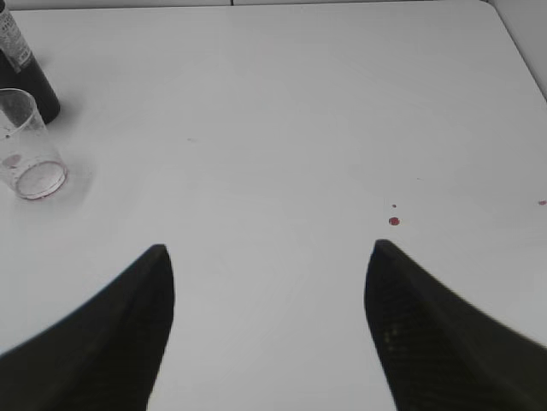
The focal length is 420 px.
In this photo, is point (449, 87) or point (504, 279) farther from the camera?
point (449, 87)

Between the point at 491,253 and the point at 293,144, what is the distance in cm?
21.7

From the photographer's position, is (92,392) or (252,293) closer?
(92,392)

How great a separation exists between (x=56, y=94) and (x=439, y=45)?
491 millimetres

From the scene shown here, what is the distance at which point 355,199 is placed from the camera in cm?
40.8

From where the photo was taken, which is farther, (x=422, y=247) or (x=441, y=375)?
(x=422, y=247)

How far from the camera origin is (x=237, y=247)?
1.245 feet

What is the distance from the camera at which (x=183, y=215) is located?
0.40 m

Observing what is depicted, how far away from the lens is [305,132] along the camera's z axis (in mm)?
468

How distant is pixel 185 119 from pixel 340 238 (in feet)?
0.76

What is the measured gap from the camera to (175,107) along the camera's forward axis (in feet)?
1.64

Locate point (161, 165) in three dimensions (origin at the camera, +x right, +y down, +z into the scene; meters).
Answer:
(-0.121, -0.026, 0.444)

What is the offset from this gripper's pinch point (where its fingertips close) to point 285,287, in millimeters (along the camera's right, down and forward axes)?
(9, 57, 233)

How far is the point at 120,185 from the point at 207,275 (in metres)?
0.14

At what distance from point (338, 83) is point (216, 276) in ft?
0.94

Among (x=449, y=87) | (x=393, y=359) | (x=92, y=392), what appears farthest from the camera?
(x=449, y=87)

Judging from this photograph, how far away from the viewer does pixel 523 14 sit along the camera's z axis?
21.14 inches

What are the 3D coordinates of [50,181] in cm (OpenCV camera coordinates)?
(-22.1, -0.8, 41.6)

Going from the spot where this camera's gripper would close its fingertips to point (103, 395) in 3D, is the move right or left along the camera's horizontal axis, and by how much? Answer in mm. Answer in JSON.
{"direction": "left", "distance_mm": 27}

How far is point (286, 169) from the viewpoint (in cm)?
43.5

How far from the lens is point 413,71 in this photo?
524 mm

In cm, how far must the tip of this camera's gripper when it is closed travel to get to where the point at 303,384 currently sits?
22.0

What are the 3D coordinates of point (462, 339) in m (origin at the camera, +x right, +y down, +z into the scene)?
(0.033, 0.026, 0.074)

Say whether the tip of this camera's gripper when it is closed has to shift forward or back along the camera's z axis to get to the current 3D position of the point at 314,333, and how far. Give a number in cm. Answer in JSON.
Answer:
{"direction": "forward", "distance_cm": 20.8}

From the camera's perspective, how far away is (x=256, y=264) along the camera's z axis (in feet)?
1.21

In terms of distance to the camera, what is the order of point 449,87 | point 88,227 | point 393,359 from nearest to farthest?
point 393,359 < point 88,227 < point 449,87

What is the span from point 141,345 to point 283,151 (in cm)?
36.9
